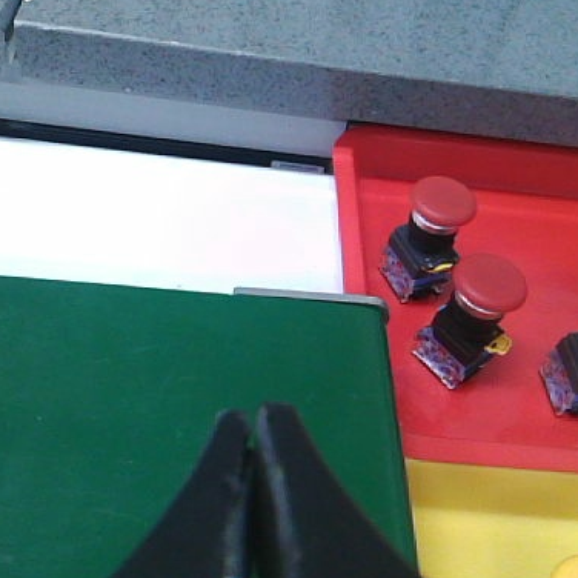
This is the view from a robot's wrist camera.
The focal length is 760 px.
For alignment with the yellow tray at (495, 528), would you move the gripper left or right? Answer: Horizontally, the yellow tray is offset from the gripper to the right.
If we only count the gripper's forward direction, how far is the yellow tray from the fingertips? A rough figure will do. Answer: Along where the gripper points, the separation between its tips and the yellow tray is 21 centimetres.
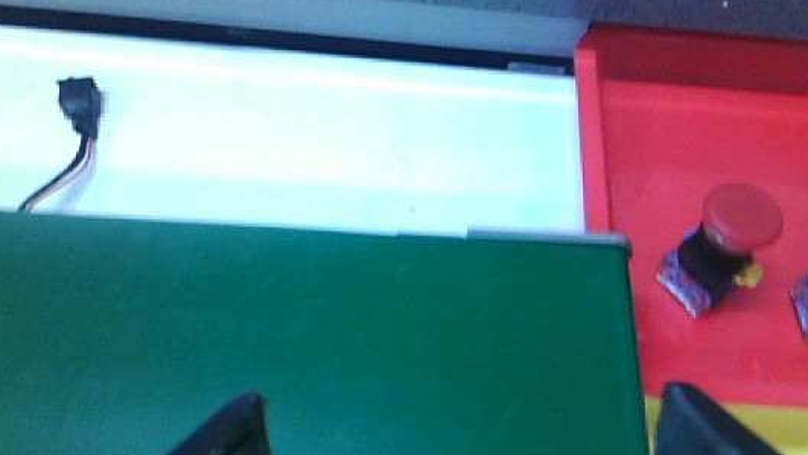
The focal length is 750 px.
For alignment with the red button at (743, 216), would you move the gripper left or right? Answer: Horizontally, the red button at (743, 216) is offset from the gripper to the right.
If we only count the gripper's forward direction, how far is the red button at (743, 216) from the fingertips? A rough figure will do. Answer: Along where the gripper points, the separation between its tips and the red button at (743, 216) is 24 centimetres.
